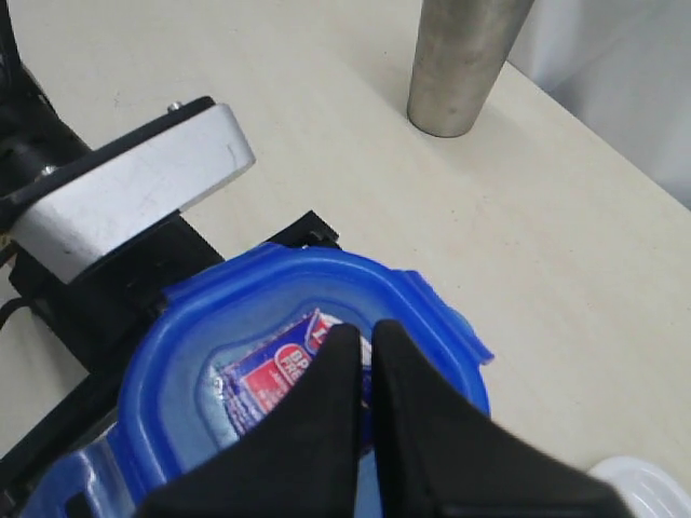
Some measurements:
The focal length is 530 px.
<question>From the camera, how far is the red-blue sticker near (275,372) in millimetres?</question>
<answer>Roughly 130 millimetres</answer>
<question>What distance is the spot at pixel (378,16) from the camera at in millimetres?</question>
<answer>Roughly 599 millimetres</answer>
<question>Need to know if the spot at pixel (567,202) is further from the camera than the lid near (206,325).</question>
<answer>Yes</answer>
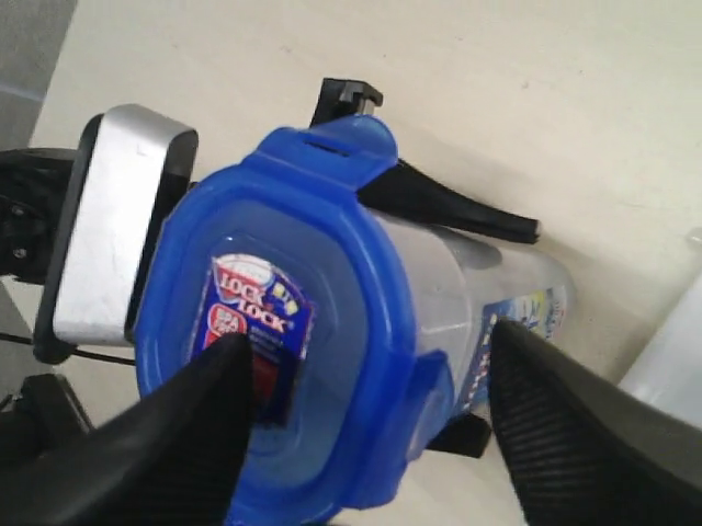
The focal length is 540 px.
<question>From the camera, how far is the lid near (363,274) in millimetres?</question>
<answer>Roughly 107 millimetres</answer>
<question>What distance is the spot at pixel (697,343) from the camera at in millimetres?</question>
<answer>Roughly 227 millimetres</answer>
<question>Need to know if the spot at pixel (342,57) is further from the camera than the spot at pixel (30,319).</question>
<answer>No</answer>
